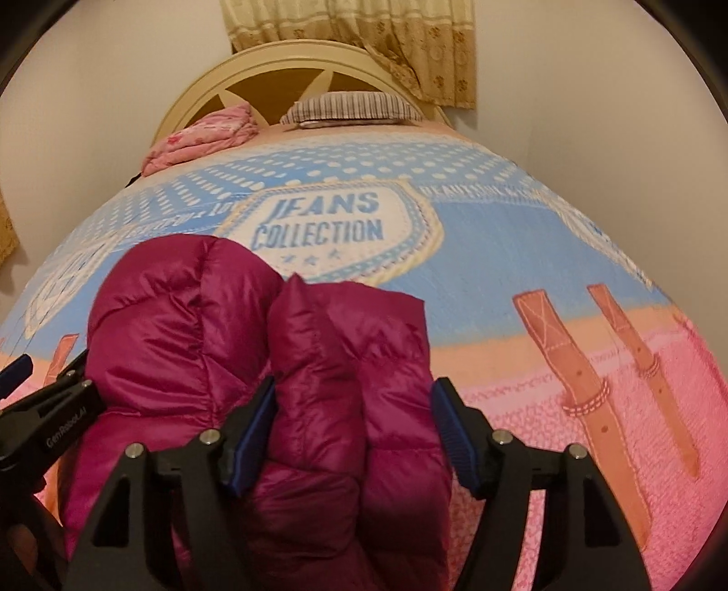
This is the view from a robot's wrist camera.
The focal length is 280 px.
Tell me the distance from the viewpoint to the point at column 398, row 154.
The depth is 635 mm.
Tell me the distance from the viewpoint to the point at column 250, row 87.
The depth is 1107 mm.
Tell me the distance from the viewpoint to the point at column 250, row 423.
The depth is 79 mm.
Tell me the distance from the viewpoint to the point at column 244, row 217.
The depth is 401 mm.
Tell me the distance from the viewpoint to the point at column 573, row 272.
The depth is 274 mm.
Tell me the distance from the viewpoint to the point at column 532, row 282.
The depth is 263 mm.
